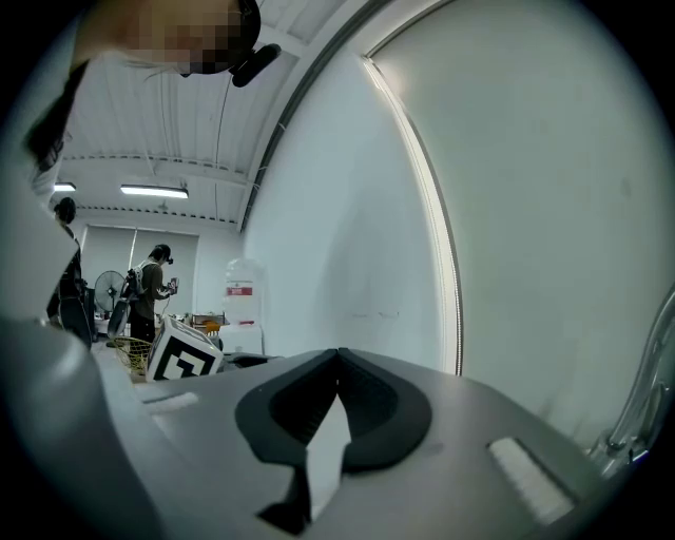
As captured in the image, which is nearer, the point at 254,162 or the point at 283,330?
the point at 283,330

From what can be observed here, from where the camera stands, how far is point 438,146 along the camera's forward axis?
0.937 ft

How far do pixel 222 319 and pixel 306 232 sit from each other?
3744mm

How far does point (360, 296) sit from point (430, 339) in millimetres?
154

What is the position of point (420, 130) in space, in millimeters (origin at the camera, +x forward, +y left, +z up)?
(322, -221, 375)

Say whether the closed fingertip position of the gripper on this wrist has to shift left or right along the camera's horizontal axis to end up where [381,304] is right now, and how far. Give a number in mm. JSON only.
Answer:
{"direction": "right", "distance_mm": 83}

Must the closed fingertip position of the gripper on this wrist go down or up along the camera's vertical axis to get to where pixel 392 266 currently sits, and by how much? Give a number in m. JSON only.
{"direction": "up", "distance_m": 0.057}

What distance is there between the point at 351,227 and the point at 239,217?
3607 millimetres

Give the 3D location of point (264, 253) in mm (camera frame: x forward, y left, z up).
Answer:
(1164, 575, 117)

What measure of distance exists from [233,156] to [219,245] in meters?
2.430

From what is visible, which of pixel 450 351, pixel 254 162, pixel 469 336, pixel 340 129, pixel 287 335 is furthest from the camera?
pixel 254 162

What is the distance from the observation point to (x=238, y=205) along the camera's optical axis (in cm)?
287.7

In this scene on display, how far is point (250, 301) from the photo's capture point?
3.419 feet

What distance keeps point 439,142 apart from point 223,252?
4354 millimetres

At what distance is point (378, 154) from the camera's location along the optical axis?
30.3 cm

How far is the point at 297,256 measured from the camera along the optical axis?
59.7 centimetres

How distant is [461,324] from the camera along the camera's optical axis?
0.738 ft

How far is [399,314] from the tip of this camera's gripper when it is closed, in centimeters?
17.4

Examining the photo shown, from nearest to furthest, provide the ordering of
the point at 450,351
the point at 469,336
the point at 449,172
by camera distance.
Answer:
the point at 450,351 < the point at 469,336 < the point at 449,172

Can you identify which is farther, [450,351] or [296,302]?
[296,302]

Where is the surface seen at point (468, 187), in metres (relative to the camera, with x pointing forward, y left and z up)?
(0.238, -0.252, 0.158)

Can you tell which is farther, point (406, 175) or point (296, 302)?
point (296, 302)

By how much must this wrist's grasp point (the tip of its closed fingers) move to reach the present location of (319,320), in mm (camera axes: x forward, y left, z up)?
(329, 48, -92)

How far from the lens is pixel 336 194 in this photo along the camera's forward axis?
41.7 cm

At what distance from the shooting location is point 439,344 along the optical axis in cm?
19.0

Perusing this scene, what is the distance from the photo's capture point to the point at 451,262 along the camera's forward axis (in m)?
0.240

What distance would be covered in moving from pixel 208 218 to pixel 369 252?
4.533 metres
